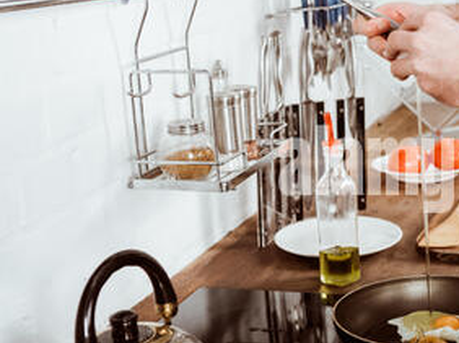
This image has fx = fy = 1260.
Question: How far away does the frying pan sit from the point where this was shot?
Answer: 181 cm

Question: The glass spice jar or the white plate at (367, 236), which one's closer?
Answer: the glass spice jar

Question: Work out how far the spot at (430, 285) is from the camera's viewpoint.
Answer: 181 cm

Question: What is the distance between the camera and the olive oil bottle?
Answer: 201 cm

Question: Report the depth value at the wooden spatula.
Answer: 213 cm

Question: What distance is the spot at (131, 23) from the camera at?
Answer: 183 cm

